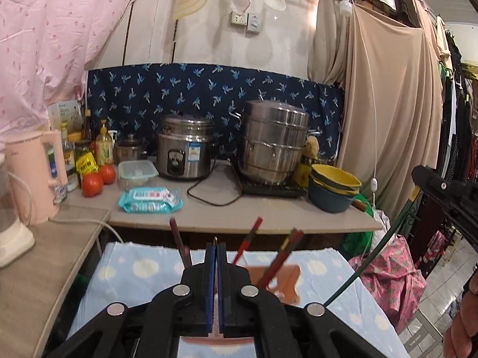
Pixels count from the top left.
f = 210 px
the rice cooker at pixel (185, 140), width 0.224 m
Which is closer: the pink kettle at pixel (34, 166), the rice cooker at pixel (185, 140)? the pink kettle
